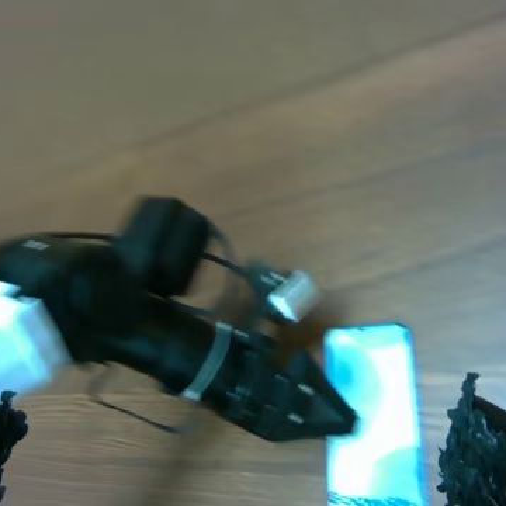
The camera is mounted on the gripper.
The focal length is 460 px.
* **range to the slim blue phone seen at (375, 463) from gripper tips:** 334 millimeters
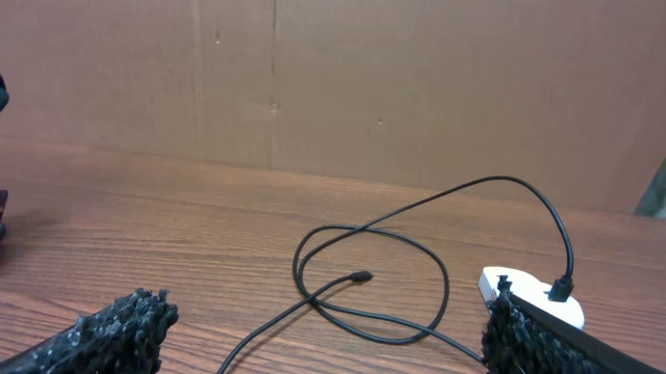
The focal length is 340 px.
* **range to the small connector seen at (563, 286) from gripper tips:** 278 millimeters
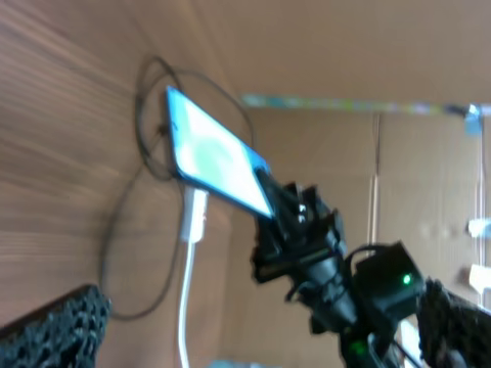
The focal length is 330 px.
* **range to the slim blue phone seen at (217, 163) from gripper tips:** 164 millimeters
